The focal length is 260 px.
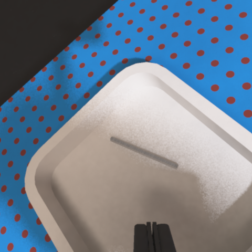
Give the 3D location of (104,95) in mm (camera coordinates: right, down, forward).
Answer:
(-14, -21, 176)

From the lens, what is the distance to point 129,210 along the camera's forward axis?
0.530 feet

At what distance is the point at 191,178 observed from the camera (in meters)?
0.156

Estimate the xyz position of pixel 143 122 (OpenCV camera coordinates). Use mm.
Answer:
(12, -3, 181)

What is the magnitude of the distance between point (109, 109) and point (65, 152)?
44mm

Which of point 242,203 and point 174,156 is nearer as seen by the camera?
point 242,203

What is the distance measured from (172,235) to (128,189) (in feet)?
0.125

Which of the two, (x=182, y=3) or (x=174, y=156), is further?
(x=182, y=3)

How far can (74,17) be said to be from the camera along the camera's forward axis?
1.530m

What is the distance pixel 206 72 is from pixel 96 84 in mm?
85

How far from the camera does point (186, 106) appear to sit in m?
0.167

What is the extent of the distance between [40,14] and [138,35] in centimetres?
166.3

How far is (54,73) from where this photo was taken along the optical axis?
229 millimetres

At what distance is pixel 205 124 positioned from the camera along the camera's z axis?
0.165 metres

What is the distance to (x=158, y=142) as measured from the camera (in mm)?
171

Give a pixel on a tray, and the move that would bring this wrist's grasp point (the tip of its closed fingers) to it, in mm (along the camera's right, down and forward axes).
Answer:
[133,187], offset (-7, -12, 42)

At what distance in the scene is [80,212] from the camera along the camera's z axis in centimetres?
17.2
